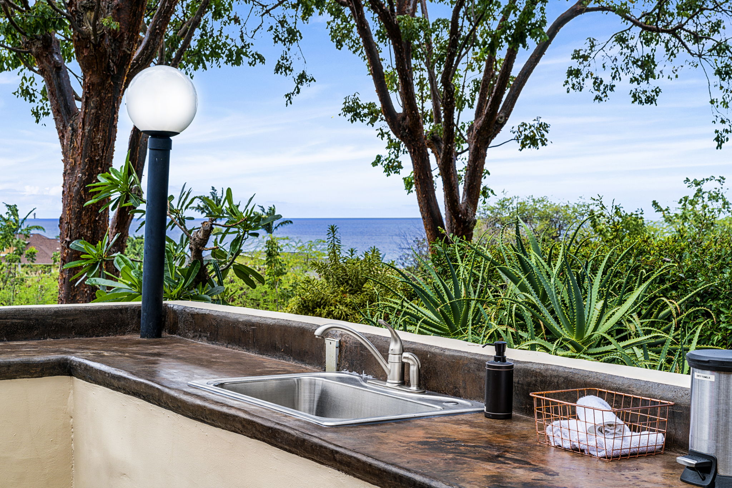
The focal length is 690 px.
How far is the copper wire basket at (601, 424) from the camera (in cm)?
184.7
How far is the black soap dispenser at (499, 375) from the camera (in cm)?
218.4
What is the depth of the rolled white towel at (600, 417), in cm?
182.5
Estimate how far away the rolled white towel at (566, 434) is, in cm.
184.6
